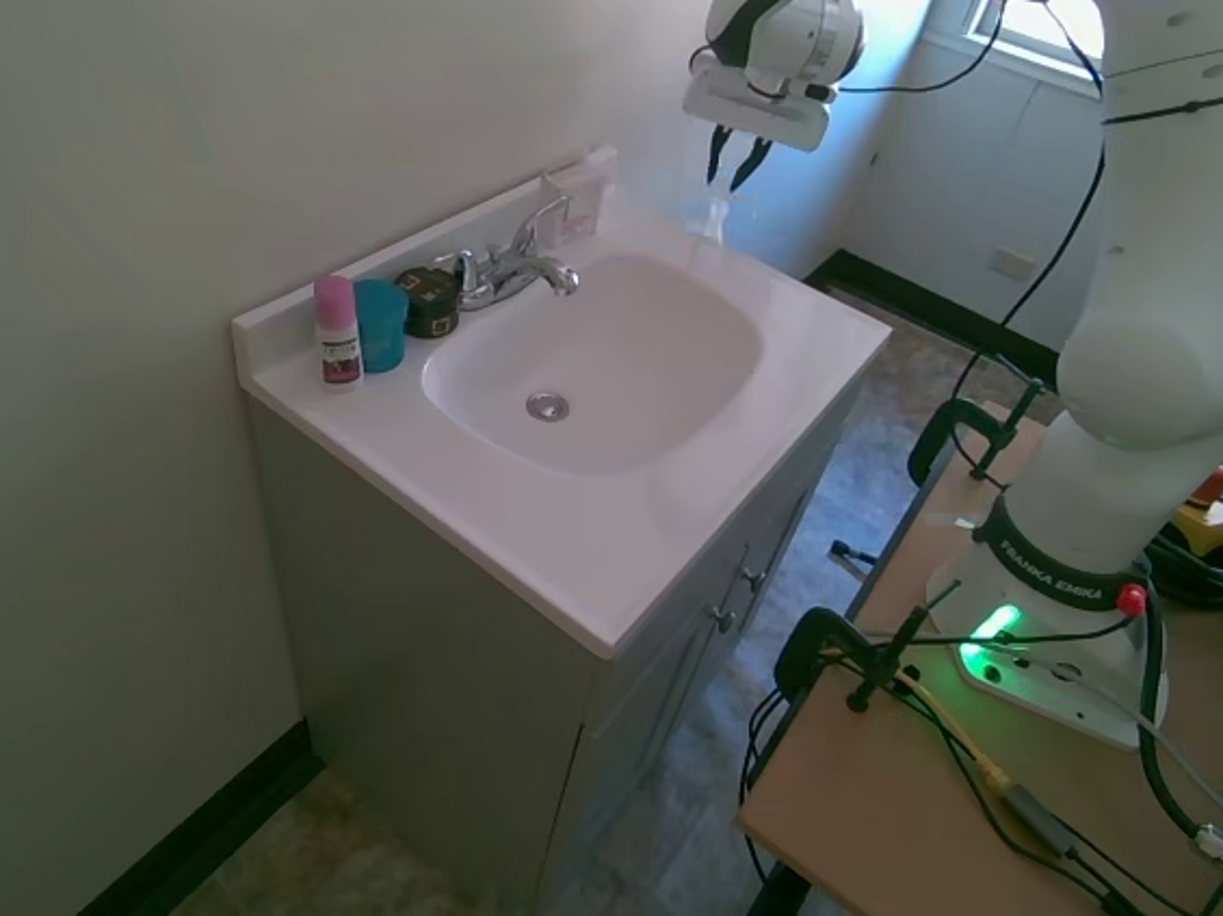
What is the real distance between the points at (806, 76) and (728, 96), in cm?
16.5
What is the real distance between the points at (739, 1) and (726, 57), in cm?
5.9
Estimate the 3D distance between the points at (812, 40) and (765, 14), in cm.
8.7
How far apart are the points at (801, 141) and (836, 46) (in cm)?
21.0
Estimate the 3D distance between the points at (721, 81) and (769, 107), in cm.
7.4
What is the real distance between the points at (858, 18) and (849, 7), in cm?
1.5
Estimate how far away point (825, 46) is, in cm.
94.0
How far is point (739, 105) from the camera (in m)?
1.124
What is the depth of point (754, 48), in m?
0.931
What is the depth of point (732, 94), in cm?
111.7
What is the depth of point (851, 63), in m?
0.959
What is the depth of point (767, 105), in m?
1.120
